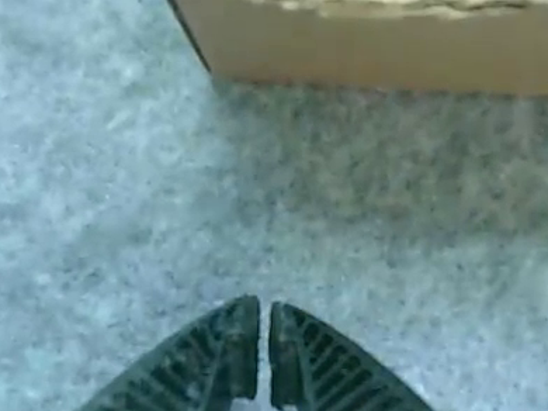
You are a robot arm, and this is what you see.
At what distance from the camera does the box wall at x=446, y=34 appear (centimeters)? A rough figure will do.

10

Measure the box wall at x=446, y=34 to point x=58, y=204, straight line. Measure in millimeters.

91

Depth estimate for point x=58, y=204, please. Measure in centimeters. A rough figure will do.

14

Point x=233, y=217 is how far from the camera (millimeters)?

142

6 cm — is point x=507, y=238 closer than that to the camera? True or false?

false

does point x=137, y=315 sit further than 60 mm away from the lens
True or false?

true

